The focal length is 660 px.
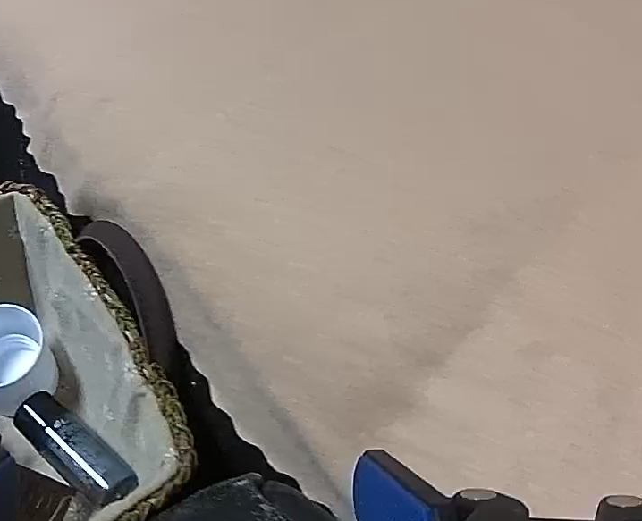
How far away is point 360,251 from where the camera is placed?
242mm

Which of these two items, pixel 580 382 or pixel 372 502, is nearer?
pixel 372 502

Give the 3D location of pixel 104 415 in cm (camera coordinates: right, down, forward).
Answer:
(-11.1, 8.1, 32.7)

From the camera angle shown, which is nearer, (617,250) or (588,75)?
(617,250)

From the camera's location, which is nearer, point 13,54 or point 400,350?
point 400,350

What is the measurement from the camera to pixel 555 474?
0.202 m

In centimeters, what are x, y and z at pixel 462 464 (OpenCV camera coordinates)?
(4.8, 6.5, 21.0)

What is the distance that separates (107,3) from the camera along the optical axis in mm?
325

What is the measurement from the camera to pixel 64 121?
29.4 cm

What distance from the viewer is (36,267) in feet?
1.081

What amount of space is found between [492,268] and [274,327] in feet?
0.267

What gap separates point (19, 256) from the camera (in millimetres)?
332

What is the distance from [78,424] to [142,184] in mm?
133

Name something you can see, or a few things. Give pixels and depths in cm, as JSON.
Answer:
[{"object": "beige cloth", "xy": [443, 66], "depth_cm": 28.3}]

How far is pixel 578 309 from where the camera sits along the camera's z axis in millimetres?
224

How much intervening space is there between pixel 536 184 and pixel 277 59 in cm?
12.5

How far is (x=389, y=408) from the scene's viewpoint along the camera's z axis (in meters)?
0.223

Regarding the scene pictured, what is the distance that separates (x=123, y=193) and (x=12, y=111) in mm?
114
